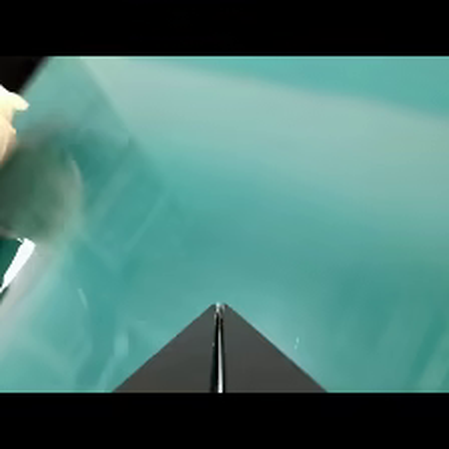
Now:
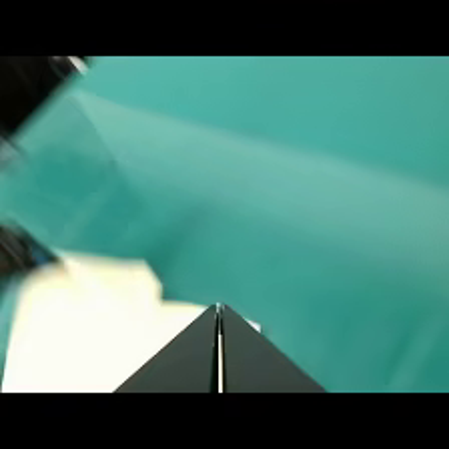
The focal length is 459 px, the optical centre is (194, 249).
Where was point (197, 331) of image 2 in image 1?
on the gripper
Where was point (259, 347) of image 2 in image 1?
on the gripper
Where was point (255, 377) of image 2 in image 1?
on the gripper
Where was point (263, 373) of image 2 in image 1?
on the gripper
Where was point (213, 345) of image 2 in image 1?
on the gripper
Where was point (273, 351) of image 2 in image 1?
on the gripper
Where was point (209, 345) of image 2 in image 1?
on the gripper
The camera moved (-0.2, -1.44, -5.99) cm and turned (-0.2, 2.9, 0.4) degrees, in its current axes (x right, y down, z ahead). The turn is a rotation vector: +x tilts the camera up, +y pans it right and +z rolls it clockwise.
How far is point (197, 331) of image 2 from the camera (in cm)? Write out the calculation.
Same point in image 1: it moves with the camera, so can't triangulate
Depth by eye ≈ 14.0 cm
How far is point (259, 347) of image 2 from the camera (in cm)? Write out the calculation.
Same point in image 1: it moves with the camera, so can't triangulate
Depth by eye ≈ 13.0 cm
